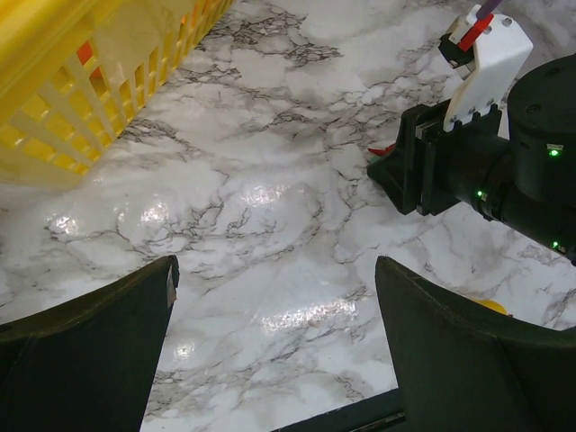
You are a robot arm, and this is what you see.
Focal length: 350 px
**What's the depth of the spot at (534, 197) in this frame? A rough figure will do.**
About 21 centimeters

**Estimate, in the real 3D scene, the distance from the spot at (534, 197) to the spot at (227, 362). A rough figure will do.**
About 28 centimeters

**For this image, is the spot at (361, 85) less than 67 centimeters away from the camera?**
Yes

